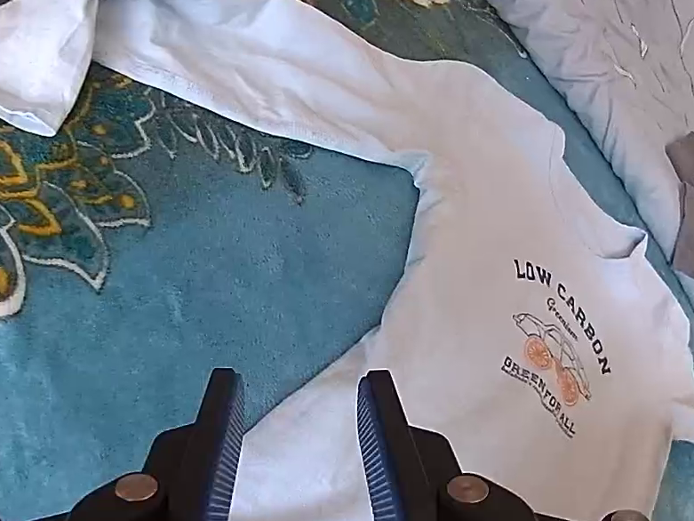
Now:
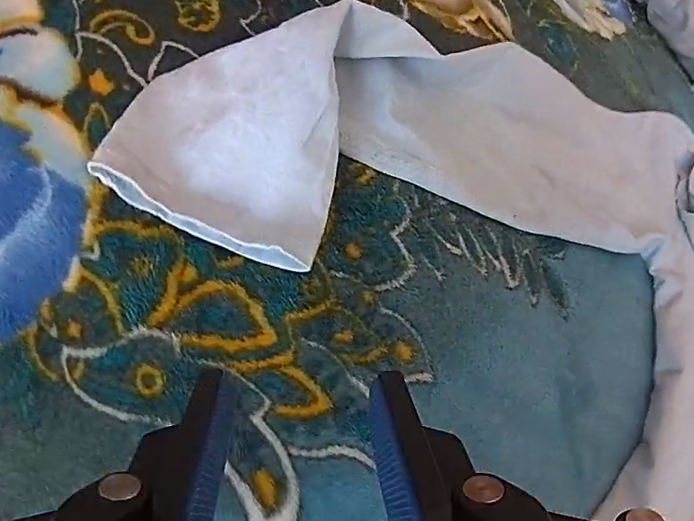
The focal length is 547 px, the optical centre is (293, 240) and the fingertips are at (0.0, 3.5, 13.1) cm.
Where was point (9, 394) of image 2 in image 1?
out of view
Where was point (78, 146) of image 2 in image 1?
out of view
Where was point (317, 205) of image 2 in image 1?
[67, 92]
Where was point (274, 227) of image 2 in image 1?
[34, 104]
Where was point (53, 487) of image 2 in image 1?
out of view
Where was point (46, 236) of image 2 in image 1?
out of view
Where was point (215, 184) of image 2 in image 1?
[0, 77]
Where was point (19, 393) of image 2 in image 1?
out of view
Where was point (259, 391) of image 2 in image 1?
[7, 213]
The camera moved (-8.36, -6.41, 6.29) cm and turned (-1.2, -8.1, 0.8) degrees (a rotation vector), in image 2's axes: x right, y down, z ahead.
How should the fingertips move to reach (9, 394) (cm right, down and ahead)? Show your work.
In image 1: out of view, so can't triangulate
Depth ≈ 14.4 cm
Right of the camera ≈ -8.5 cm
Down from the camera ≈ 4.6 cm
Offset = (right, down, depth) − fingertips = (-8.5, 4.6, 14.4) − (0.0, 3.5, 13.1) = (-8.5, 1.1, 1.3) cm
Is that point where the fingertips would close? no
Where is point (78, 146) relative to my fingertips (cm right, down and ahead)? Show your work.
In image 1: out of view, so can't triangulate
Depth ≈ 18.1 cm
Right of the camera ≈ -7.6 cm
Down from the camera ≈ -3.3 cm
Offset = (right, down, depth) − fingertips = (-7.6, -3.3, 18.1) − (0.0, 3.5, 13.1) = (-7.6, -6.8, 5.0) cm
Is that point where the fingertips would close? no
